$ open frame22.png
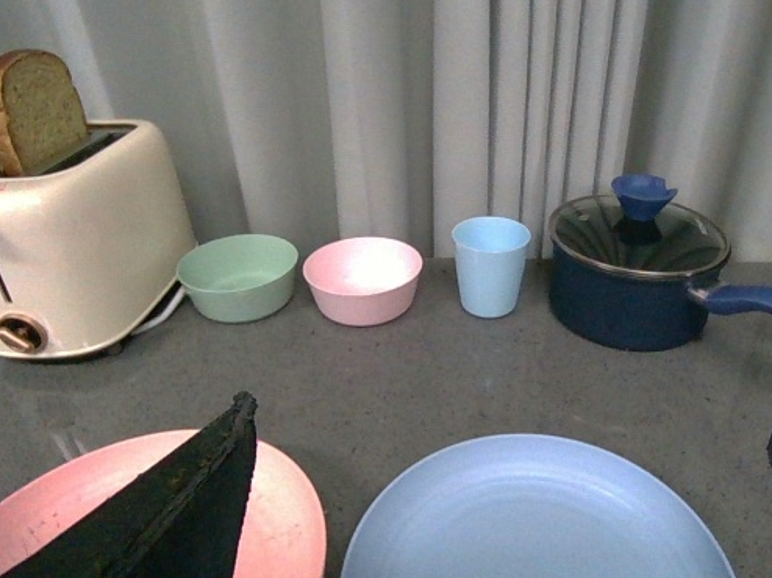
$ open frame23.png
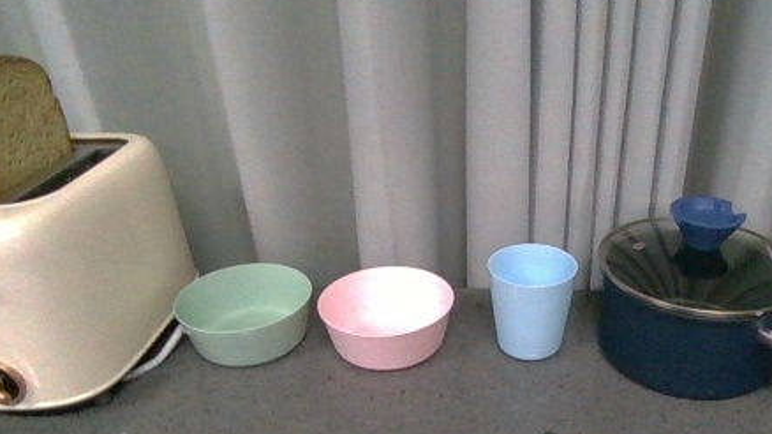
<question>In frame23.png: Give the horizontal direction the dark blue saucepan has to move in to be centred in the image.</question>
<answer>left</answer>
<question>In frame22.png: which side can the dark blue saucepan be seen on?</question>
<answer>right</answer>
